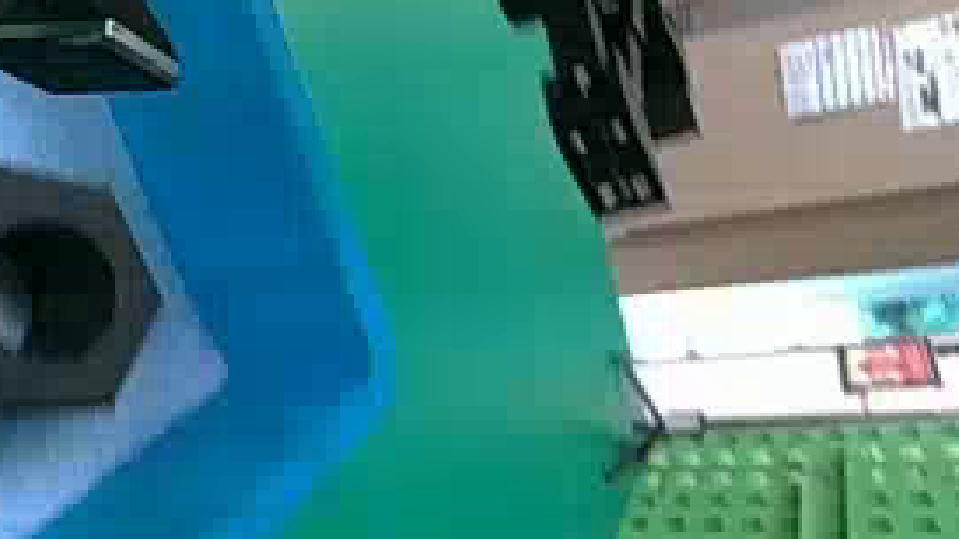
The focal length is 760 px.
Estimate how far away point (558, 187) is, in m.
0.96
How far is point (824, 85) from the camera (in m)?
2.24
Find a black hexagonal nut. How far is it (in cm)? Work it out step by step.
Location: (22, 285)
Opposite edges: (23, 171), (29, 402)
Apparent span = sqrt((29 - 23)^2 + (402 - 171)^2) = 231 px
Real span ≈ 8.6 cm
Distance = focal length * real span / apparent span = 760 * 8.6 / 231 = 28.3 cm
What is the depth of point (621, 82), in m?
0.22
